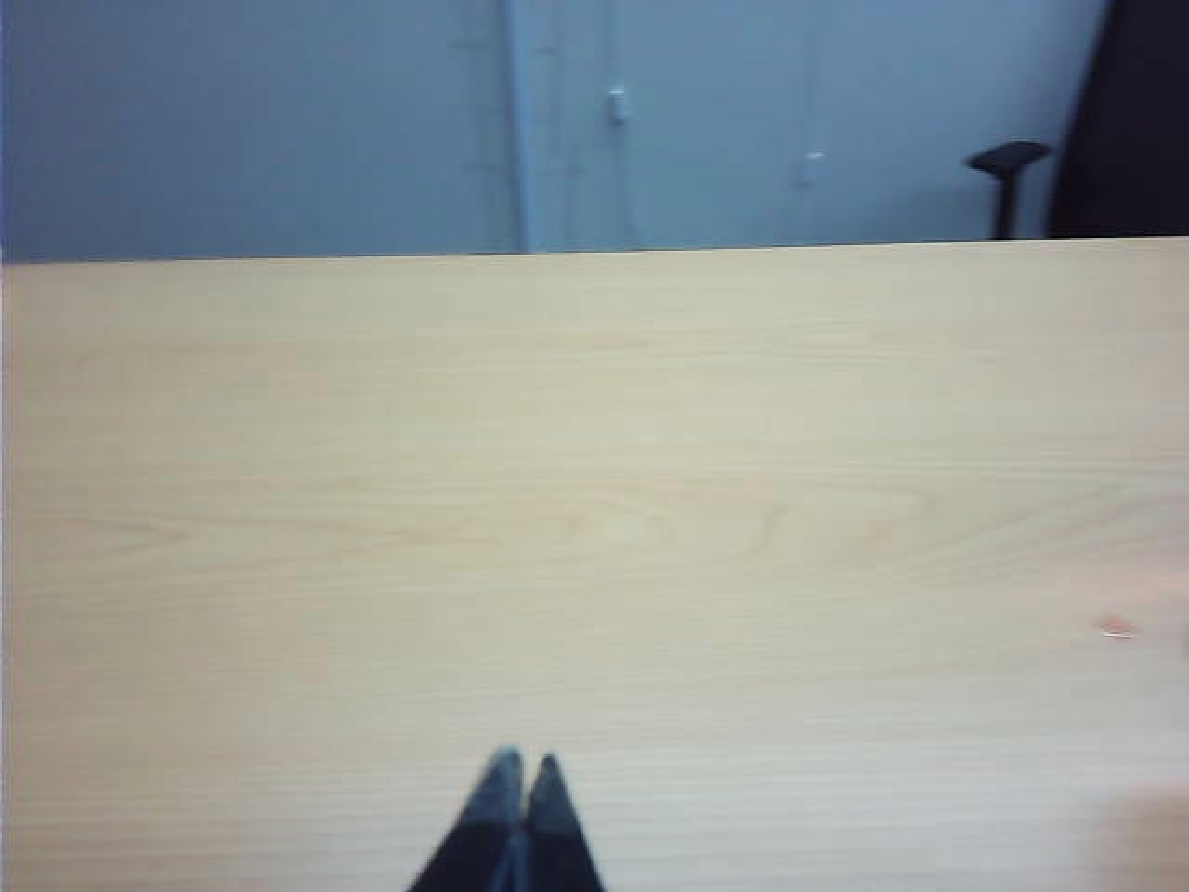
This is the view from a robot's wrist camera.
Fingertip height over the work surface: 14.9cm
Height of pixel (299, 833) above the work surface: 0.0cm
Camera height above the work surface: 23.1cm
